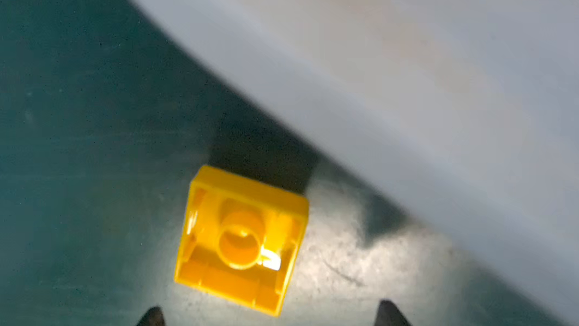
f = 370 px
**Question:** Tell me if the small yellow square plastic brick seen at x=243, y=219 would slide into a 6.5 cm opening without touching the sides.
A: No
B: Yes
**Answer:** B

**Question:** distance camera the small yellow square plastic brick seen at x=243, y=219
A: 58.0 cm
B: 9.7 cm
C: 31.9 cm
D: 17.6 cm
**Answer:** B

